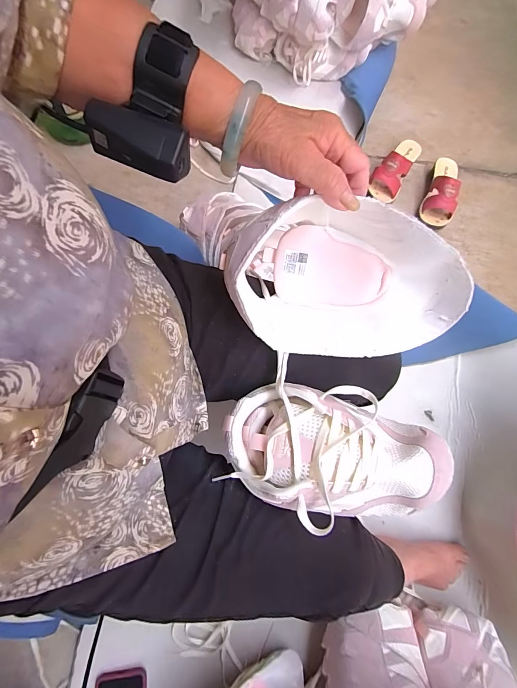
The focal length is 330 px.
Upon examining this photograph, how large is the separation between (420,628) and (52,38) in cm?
86.1

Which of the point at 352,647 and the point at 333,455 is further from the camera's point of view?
the point at 352,647

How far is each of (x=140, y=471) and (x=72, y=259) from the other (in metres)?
0.167

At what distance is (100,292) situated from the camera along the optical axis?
6.49 inches

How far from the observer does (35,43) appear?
0.664ft

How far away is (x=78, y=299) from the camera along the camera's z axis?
15.3 centimetres

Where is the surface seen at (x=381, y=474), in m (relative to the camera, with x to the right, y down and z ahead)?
(0.119, 0.126, 0.323)

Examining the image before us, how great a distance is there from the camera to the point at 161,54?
21.4 centimetres

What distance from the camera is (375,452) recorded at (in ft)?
1.071

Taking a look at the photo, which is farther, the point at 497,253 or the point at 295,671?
the point at 497,253

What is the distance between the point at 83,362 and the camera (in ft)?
0.543

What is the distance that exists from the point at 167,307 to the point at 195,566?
22.9 centimetres

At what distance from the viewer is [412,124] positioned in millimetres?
1010

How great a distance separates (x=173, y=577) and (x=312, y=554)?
0.130 meters

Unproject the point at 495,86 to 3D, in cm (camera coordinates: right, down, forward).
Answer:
(78.4, -85.3, 110.5)

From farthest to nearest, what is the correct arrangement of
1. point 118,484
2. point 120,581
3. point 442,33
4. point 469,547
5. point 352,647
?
point 442,33, point 469,547, point 352,647, point 120,581, point 118,484

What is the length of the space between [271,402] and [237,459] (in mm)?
72

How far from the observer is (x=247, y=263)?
273 mm

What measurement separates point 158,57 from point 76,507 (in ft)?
0.991

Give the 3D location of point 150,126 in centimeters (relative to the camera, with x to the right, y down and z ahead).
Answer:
(-7.3, -14.7, 22.5)

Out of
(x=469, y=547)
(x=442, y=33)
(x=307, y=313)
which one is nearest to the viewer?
(x=307, y=313)

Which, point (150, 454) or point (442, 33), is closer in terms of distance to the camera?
point (150, 454)

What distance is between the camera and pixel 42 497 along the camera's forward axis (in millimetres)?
216
